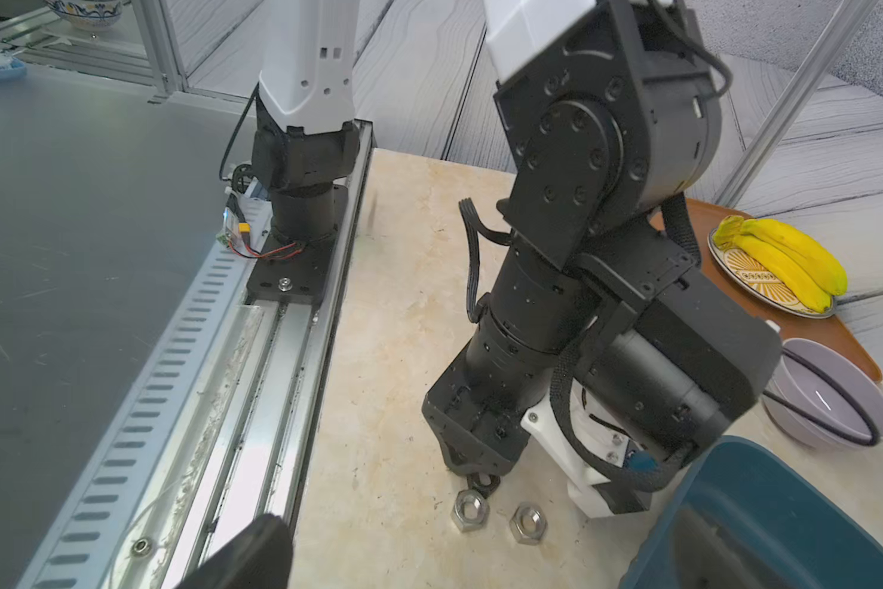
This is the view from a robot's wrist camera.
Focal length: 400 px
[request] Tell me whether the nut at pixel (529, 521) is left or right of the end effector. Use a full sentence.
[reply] From the hand's current position, the nut at pixel (529, 521) is to the right.
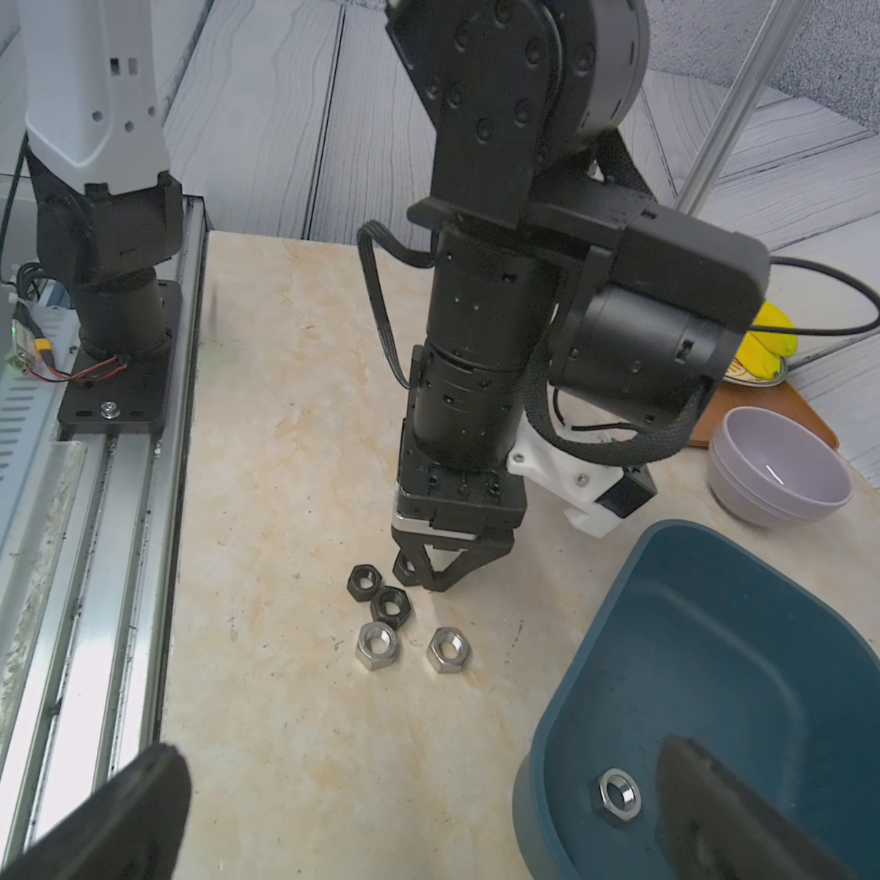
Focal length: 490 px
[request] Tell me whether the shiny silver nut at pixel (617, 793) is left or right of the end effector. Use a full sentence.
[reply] From the hand's current position, the shiny silver nut at pixel (617, 793) is to the right.
